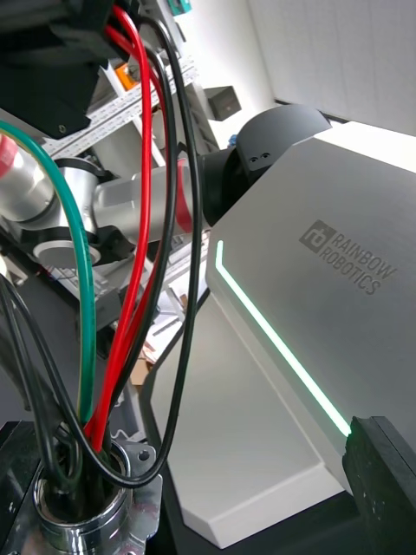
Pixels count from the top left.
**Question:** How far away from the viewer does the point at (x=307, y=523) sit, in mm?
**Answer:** 144mm

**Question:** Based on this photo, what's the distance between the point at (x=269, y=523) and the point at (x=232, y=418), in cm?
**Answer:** 5.1cm

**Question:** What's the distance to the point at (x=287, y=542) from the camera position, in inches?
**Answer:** 5.7in

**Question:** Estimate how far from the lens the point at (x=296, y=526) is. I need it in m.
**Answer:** 0.146m

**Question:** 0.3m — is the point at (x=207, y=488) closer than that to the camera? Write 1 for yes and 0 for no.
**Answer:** 1

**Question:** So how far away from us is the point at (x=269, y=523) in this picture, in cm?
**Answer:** 15.4cm

